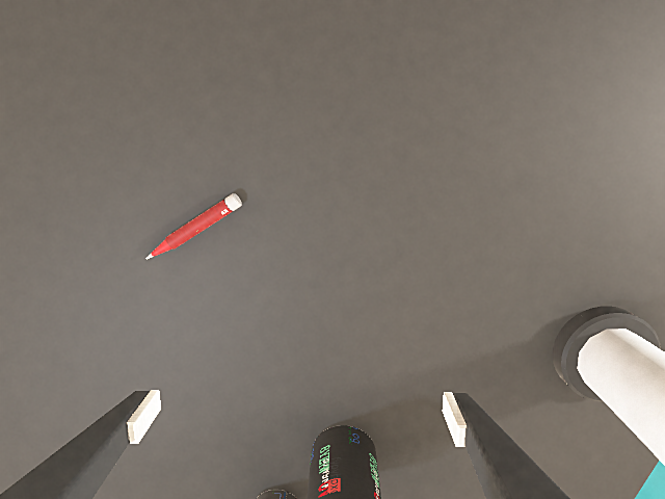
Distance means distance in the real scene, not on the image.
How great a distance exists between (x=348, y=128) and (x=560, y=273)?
0.771ft

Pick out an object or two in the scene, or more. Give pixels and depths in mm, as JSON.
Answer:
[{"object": "can", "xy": [343, 466], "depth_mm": 379}, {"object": "marker", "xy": [198, 225], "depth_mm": 380}]

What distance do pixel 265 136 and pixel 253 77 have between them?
0.161 feet

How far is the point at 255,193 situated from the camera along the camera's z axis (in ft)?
1.26

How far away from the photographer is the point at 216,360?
1.393ft

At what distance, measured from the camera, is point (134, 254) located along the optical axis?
0.40 metres

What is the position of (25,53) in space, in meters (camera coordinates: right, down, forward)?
(-0.258, -0.164, 0.362)

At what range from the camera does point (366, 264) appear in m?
0.40

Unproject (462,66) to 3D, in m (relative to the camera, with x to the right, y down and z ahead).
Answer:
(0.108, -0.152, 0.357)

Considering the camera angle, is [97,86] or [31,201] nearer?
[97,86]

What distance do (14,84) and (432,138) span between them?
0.36 metres

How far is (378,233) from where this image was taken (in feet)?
1.28

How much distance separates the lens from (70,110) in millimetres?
372

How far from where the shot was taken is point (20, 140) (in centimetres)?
37.9

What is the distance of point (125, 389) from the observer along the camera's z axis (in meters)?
0.43

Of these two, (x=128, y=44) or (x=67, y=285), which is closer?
(x=128, y=44)

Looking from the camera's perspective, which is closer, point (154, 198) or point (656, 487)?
point (154, 198)

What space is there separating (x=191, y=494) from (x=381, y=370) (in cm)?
24.9
